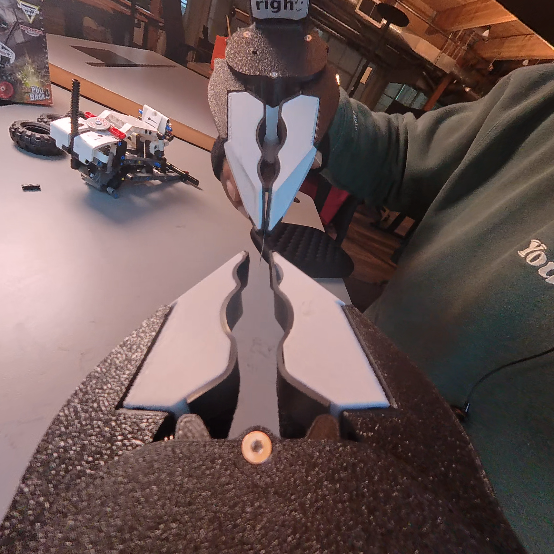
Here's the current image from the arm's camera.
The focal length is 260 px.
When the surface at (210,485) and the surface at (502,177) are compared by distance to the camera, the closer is the surface at (210,485).
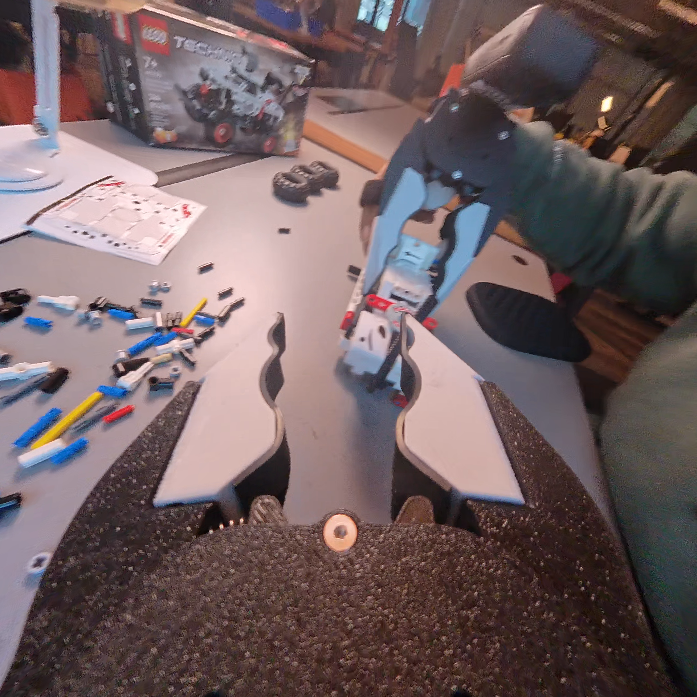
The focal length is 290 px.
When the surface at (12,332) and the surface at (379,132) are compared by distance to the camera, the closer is the surface at (12,332).
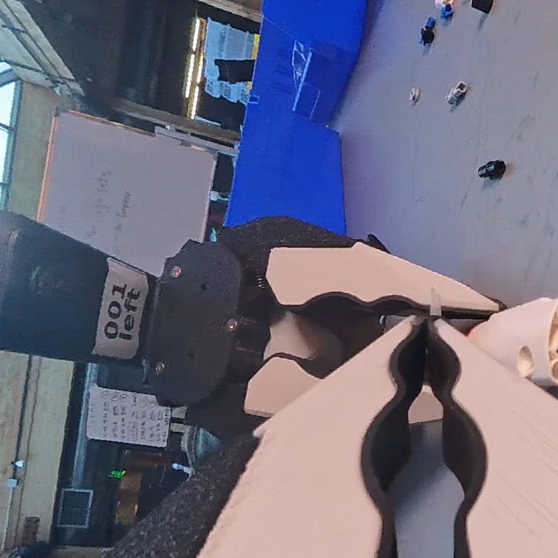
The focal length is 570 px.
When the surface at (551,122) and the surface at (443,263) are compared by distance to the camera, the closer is the surface at (551,122).
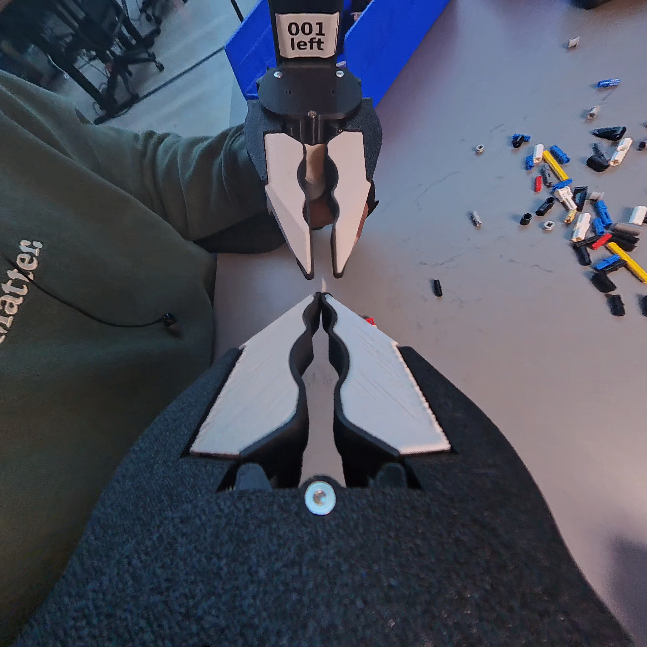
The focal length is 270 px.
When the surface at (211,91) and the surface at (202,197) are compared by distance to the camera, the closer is the surface at (202,197).
